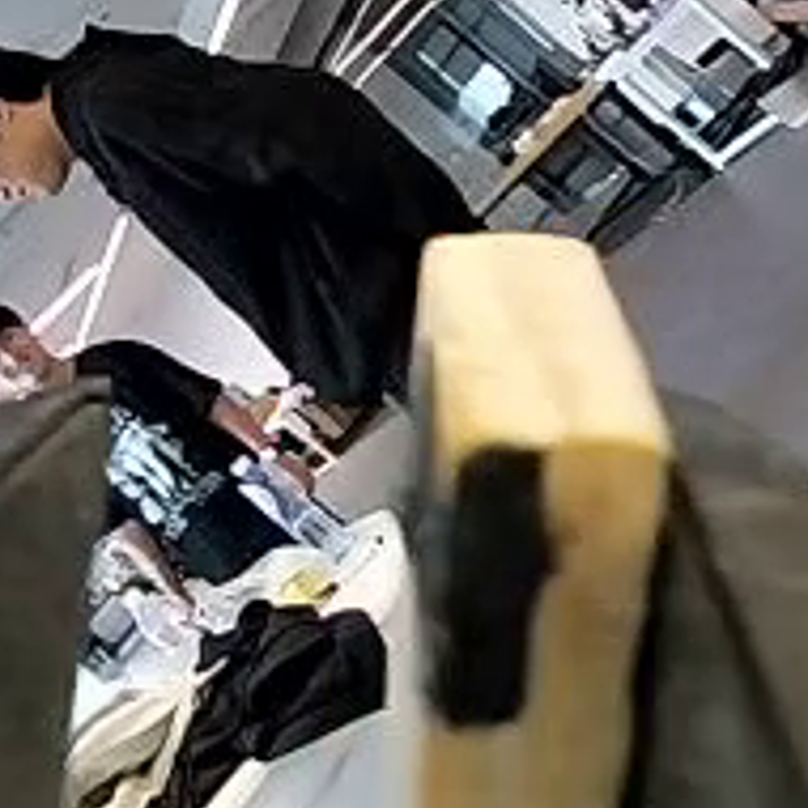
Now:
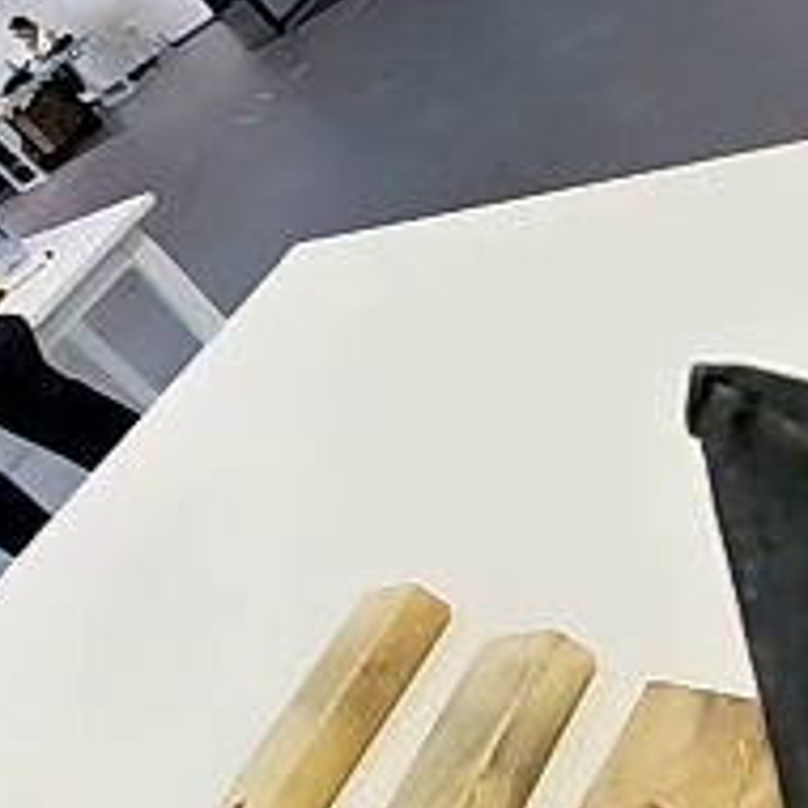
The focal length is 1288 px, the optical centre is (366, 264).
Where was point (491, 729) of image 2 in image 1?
out of view
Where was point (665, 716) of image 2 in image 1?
out of view
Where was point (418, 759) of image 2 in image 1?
out of view
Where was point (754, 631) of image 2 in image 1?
on the gripper
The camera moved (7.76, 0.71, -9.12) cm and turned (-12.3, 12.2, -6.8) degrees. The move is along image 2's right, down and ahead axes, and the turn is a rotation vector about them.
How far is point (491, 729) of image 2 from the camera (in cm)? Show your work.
Match in image 1: out of view, so can't triangulate
Depth ≈ 39.3 cm
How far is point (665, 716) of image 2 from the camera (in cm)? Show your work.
Match in image 1: out of view, so can't triangulate
Depth ≈ 34.3 cm
